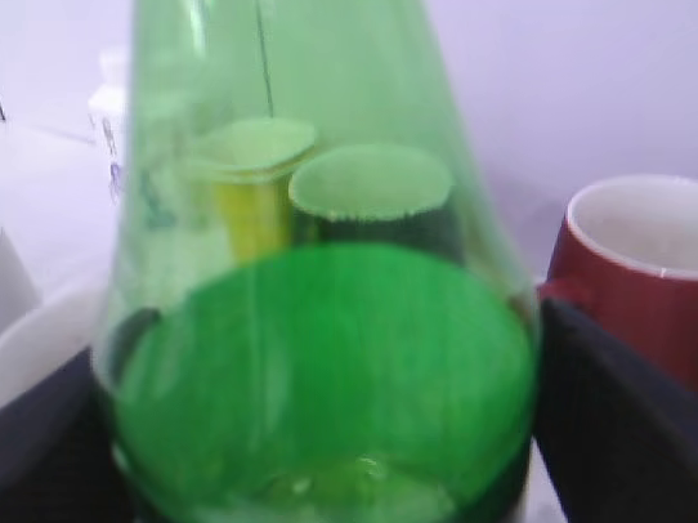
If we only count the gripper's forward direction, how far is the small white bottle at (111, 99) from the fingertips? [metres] Around 0.296 m to go.
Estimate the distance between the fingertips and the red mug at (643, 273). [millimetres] Estimated at 154 mm.
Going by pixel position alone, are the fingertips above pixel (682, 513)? Yes.
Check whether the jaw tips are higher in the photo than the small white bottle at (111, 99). No.
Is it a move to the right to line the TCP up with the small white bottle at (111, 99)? No
